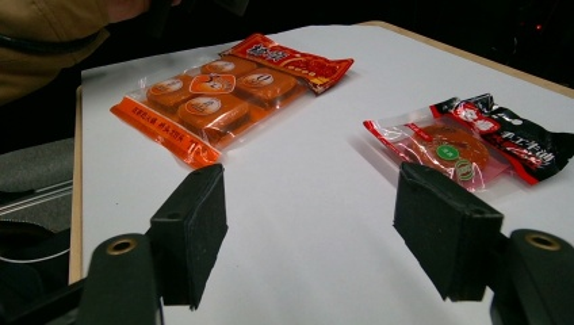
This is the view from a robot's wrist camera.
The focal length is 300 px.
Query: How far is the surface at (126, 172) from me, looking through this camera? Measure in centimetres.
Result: Depth: 26.4 centimetres.
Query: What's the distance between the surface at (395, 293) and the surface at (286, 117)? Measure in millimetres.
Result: I'd say 206 millimetres.
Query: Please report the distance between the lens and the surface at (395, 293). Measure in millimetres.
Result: Maybe 175 millimetres.
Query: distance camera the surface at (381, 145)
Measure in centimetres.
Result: Maybe 28.2 centimetres.
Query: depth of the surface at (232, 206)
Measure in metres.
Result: 0.230 metres, roughly.
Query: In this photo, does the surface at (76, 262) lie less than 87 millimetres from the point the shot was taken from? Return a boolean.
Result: false
